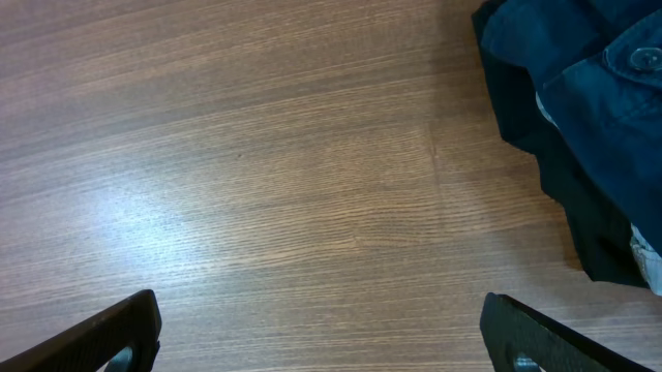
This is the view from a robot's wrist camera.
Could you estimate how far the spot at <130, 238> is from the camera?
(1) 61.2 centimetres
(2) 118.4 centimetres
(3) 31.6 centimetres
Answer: 3
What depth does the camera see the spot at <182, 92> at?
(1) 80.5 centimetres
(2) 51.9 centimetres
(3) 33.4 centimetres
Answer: 3
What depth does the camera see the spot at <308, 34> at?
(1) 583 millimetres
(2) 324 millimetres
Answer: 2
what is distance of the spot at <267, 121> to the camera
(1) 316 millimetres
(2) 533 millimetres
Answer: 1
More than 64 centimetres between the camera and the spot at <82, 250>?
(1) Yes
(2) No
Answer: 2
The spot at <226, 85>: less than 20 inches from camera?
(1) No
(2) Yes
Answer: 2
